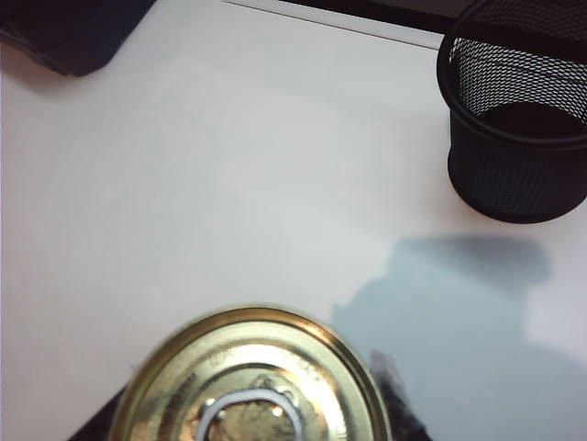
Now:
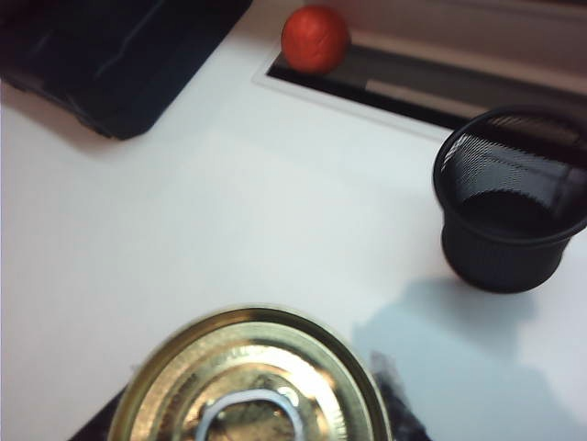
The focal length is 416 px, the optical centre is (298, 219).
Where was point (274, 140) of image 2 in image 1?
[250, 64]
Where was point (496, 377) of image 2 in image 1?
[517, 323]
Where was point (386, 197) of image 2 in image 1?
[382, 122]
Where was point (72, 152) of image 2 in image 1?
[26, 96]
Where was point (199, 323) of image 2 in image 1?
on the gripper
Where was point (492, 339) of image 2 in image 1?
[511, 279]
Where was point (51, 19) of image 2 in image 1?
out of view
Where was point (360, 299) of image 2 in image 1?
[353, 240]
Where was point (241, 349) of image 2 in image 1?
moved
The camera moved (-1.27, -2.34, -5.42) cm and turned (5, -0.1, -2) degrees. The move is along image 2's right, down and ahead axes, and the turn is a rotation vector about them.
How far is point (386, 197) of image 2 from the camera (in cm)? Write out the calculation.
Same point in image 1: (382, 122)
Lens distortion: small
With the camera's turn undone = (382, 122) rotated by (-5, 0.1, 2) degrees = (384, 163)
Parallax in y = 163 − 197 = -34 px
Pixels from centre = 163 − 219 = -56 px
Depth = (focal length × move down − pixels from centre × move ahead) / parallax = (416 × (-2.34) − (-56) × (-5.42)) / (-34) = (-973.44 − 303.52) / (-34) = -1276.96 / (-34) = 37.6 cm
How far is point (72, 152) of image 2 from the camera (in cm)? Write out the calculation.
Same point in image 1: (26, 96)
Lens distortion: small
With the camera's turn undone = (26, 96) rotated by (-5, 0.1, 2) degrees = (37, 126)
Parallax in x = 37 − 72 = -35 px
Pixels from centre = 37 − 298 = -261 px
Depth = (focal length × move right − pixels from centre × move ahead) / parallax = (416 × (-1.27) − (-261) × (-5.42)) / (-35) = (-528.32 − 1414.62) / (-35) = -1942.94 / (-35) = 55.5 cm
